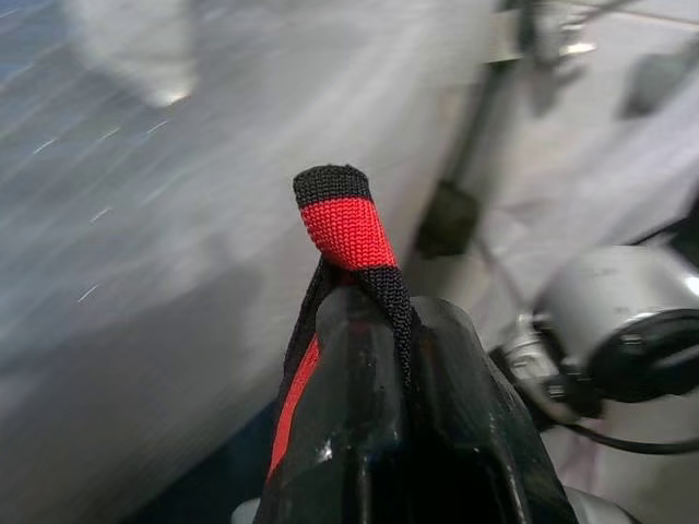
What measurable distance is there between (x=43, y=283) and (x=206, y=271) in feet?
0.228

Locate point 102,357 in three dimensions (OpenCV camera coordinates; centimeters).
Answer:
(-10.5, 4.0, 17.7)

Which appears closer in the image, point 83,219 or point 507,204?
point 83,219

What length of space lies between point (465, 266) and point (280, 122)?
0.459 m

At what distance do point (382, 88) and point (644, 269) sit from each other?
0.578ft

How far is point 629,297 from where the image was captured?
0.686 ft

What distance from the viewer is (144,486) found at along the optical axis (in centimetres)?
25.6

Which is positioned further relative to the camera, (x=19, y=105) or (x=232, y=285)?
(x=232, y=285)

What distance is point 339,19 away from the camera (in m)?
0.215

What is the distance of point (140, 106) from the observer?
0.470 ft

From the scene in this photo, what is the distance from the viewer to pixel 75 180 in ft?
0.455

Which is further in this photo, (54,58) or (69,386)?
(69,386)

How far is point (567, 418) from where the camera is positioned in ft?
0.808

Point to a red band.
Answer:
(343,229)

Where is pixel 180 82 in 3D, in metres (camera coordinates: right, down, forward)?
(-0.063, -0.063, 0.153)

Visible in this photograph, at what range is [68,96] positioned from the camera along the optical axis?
0.124m

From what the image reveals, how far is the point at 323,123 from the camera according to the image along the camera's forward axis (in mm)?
235

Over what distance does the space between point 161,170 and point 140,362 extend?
0.296ft
